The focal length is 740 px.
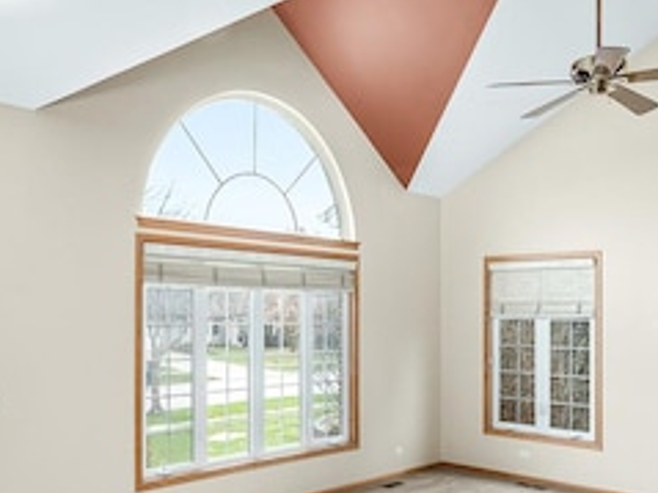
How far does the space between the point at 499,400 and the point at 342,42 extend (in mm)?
3555

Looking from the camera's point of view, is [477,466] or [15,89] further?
[477,466]

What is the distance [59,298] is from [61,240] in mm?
354

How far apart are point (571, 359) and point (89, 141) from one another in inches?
171

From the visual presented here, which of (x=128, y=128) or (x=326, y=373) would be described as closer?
(x=128, y=128)

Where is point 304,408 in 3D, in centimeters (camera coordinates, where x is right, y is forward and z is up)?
(-21, 606, -137)

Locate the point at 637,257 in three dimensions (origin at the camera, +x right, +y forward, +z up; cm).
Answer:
(248, 597, -11)

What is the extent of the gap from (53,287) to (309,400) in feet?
8.16

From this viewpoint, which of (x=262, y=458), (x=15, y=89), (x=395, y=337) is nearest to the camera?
(x=15, y=89)

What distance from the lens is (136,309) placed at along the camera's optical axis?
15.9ft

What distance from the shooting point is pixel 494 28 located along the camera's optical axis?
519 cm

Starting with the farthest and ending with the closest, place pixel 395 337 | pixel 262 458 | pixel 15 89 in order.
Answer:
1. pixel 395 337
2. pixel 262 458
3. pixel 15 89

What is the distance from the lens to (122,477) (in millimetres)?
4701

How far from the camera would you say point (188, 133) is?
5.35 meters

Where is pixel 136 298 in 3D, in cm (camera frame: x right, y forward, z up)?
(-128, 483, -36)

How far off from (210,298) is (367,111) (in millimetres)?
2144

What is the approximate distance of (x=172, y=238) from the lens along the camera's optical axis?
5.07 m

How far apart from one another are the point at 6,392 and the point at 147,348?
1009 mm

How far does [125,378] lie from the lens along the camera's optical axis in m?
4.74

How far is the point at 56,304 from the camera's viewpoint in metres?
4.44

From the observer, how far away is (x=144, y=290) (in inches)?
195

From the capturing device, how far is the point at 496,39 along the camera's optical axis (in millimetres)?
5302

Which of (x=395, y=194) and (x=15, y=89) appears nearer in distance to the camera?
(x=15, y=89)
